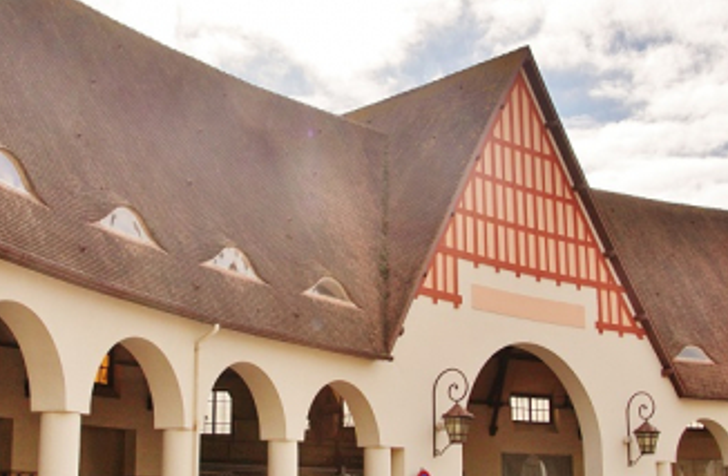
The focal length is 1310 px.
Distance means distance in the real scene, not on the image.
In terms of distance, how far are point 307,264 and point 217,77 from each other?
241 inches

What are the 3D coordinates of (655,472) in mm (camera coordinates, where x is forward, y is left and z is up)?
(36024, -7891, -6358)

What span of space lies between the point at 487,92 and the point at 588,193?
157 inches

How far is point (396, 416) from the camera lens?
1156 inches

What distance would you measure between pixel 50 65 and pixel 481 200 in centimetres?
1257

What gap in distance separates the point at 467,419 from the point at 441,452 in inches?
59.3

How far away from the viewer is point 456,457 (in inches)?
1213

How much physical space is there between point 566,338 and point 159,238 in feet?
46.5

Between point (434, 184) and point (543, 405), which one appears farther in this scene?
point (543, 405)

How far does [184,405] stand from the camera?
22819 mm

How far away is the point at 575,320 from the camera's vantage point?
3458 cm

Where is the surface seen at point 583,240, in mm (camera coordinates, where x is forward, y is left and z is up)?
(35539, -5903, -56)

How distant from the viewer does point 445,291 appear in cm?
3127

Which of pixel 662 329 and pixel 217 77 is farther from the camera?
pixel 662 329

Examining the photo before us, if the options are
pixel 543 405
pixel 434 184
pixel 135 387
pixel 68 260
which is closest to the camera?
pixel 68 260

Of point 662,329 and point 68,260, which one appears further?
point 662,329

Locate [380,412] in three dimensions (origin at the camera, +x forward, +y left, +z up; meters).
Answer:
(28.89, -0.36, -3.83)

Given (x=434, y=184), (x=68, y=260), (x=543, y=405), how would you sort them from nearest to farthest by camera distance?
1. (x=68, y=260)
2. (x=434, y=184)
3. (x=543, y=405)

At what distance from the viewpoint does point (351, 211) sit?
107 ft

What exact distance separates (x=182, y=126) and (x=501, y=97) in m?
9.27

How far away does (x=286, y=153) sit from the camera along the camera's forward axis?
32297 millimetres

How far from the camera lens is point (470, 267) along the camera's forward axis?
32.2m

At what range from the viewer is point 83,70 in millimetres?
25526
